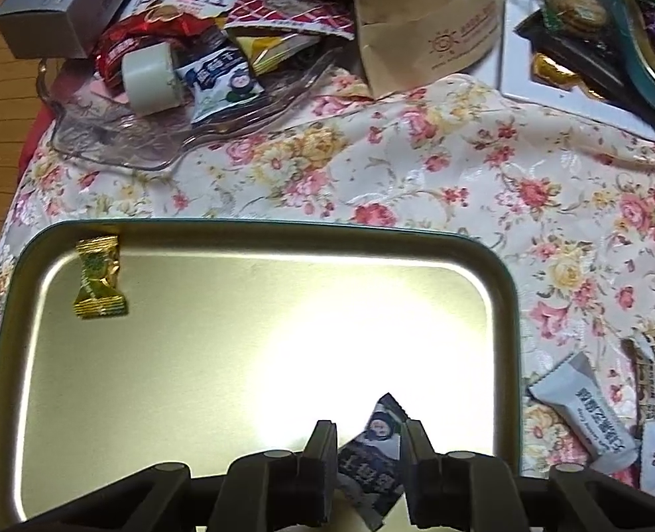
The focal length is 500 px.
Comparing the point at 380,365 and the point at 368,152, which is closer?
the point at 380,365

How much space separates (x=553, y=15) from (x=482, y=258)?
0.209 metres

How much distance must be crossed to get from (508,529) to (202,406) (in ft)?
0.757

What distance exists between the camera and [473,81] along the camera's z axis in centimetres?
32.0

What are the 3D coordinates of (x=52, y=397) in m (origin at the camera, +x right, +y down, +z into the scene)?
(-0.176, 0.077, 0.270)

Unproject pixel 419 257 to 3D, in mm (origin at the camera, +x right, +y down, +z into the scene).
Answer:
(55, -6, 292)

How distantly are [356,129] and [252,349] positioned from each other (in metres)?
0.147

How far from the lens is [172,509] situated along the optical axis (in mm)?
80

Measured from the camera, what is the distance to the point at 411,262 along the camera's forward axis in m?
0.292

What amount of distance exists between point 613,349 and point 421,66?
22.7cm

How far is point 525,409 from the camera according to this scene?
0.264 m

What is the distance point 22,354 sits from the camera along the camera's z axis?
0.896 feet

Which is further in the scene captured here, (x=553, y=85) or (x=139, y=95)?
(x=553, y=85)

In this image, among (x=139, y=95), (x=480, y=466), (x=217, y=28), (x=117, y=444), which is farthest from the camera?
(x=217, y=28)

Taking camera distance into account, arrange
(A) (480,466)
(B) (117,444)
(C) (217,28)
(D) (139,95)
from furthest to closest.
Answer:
(C) (217,28), (D) (139,95), (B) (117,444), (A) (480,466)

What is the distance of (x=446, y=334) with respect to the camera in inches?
10.96

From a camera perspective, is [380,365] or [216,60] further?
[216,60]

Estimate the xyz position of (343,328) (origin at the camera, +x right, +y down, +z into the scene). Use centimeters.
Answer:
(0.9, 3.6, 28.2)

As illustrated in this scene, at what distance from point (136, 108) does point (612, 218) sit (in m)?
0.331

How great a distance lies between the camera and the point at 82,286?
278 millimetres

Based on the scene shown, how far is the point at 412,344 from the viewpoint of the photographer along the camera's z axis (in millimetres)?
278

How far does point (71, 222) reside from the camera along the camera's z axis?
0.285m

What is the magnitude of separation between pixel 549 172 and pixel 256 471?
0.297m
